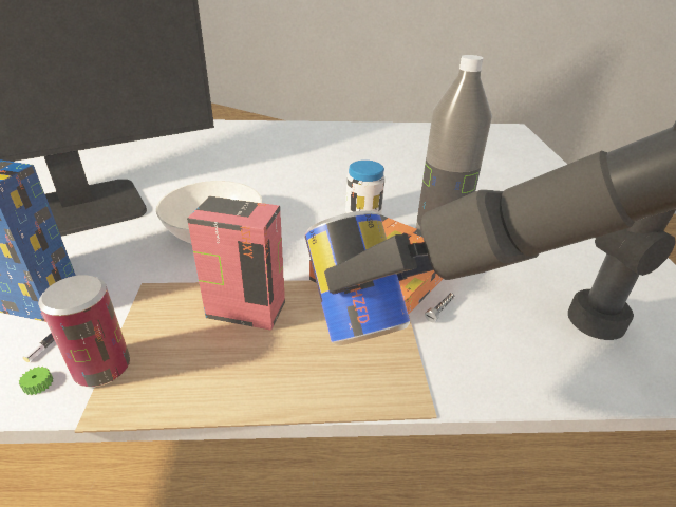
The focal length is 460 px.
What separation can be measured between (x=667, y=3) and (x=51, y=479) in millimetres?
2852

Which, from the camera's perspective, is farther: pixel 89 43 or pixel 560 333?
pixel 89 43

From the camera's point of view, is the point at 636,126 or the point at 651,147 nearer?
the point at 651,147

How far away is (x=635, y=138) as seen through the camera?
90.98 inches

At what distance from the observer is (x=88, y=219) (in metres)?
0.837

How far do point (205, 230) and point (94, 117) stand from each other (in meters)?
0.429

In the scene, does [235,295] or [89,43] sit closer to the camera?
[235,295]

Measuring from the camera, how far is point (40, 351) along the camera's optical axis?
0.584 meters

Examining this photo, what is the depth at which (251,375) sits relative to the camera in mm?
563

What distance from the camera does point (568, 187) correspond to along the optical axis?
278 mm

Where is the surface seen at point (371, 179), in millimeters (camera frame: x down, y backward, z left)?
(-132, -815, -59)

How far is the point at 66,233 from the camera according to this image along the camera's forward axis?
807 mm

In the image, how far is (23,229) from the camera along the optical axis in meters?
0.562

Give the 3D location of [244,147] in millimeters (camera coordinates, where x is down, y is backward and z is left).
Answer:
(-267, -1156, 235)

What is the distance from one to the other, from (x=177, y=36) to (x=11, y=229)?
0.461 metres

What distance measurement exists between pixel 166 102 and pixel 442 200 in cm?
54.2

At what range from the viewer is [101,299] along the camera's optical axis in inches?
19.56
